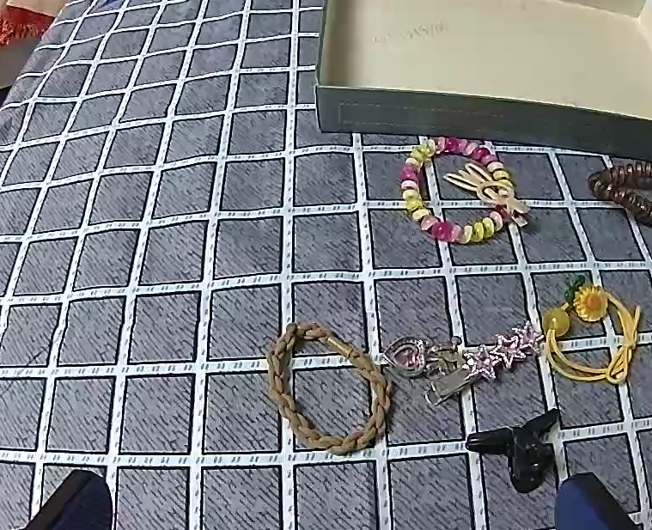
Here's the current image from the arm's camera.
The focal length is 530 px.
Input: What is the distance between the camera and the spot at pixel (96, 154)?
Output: That's 31 centimetres.
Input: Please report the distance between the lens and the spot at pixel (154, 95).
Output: That's 34 centimetres.
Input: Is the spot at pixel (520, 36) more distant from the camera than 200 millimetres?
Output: yep
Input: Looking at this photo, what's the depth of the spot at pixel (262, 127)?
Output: It's 32 centimetres away.
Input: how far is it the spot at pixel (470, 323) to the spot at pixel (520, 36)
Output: That's roughly 26 centimetres.
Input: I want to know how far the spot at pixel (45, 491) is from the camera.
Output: Roughly 20 centimetres.
